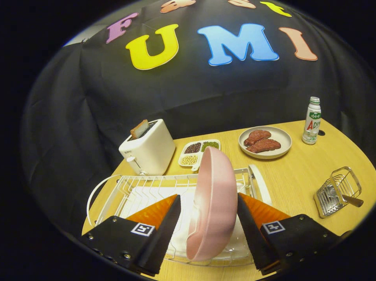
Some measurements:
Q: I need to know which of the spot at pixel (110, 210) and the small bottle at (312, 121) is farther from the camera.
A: spot at pixel (110, 210)
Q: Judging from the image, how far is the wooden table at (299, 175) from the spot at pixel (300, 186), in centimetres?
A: 4.6
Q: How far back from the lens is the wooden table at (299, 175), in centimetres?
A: 25.0
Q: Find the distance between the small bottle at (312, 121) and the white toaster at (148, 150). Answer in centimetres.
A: 58.5
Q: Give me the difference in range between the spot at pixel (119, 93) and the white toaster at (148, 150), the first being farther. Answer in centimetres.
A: 26.8
